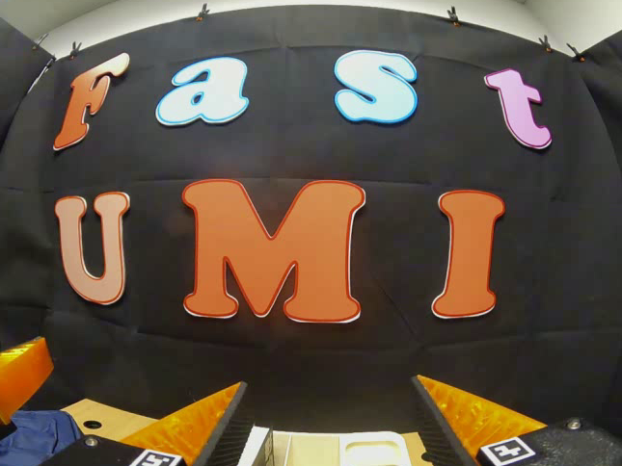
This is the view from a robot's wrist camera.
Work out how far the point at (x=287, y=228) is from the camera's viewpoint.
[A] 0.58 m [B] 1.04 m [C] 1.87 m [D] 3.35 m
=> A
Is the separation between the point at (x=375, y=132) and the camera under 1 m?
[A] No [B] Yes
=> B
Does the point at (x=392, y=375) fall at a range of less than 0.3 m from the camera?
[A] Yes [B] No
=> B
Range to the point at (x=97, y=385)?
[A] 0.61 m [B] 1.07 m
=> A
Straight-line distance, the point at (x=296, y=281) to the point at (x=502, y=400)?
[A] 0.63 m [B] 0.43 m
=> A
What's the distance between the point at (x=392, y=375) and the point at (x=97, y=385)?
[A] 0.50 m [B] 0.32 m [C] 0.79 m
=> C
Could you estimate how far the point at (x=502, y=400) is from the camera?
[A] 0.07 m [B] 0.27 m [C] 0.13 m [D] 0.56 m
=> D
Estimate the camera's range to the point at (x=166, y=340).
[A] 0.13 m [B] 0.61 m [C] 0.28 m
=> B
